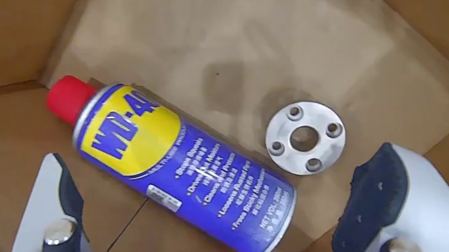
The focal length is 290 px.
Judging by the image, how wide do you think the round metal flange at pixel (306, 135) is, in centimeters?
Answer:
~5.7 centimeters
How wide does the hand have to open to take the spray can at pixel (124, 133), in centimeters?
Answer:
~5.9 centimeters
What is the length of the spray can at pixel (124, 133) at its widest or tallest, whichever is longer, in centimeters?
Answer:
~19.4 centimeters
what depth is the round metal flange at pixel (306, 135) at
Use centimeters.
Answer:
~21.8 centimeters
